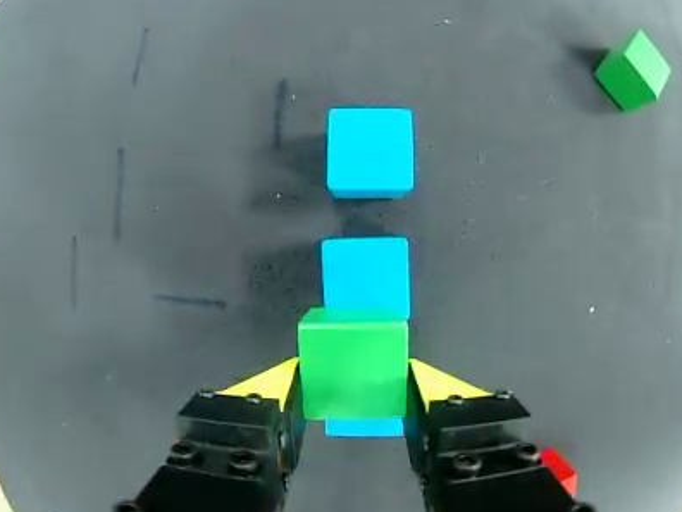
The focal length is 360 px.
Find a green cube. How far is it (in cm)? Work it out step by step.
Position in the image: (353, 361)
Edges: (298, 365), (409, 365)
Apparent span = 409 - 298 = 111 px
Physical span ≈ 3.0 cm
Depth = focal length * physical span / apparent span = 360 * 3.0 / 111 = 9.7 cm
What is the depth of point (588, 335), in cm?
15.2
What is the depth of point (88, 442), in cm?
14.9
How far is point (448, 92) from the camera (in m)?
0.156
